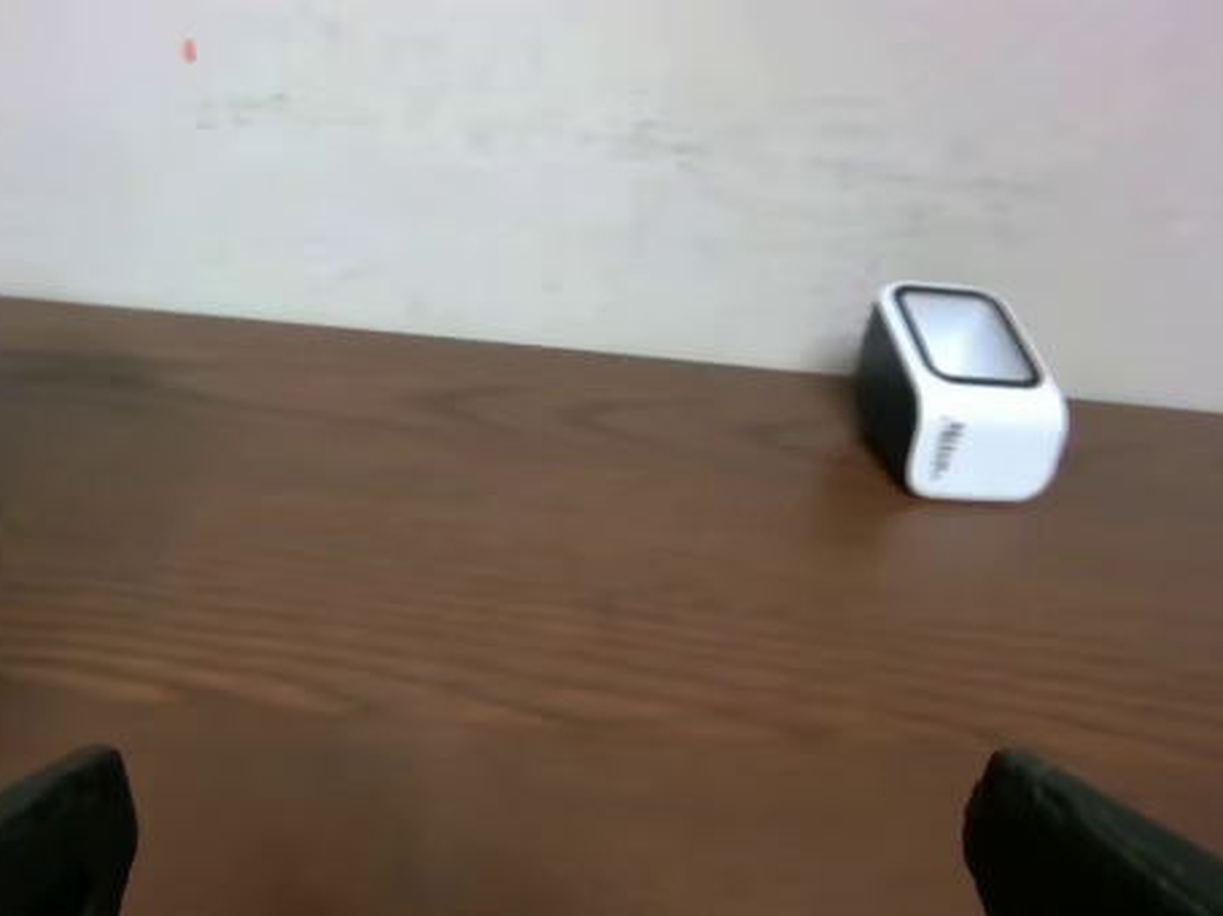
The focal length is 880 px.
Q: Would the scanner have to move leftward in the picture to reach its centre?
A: yes
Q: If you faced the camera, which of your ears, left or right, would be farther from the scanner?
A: right
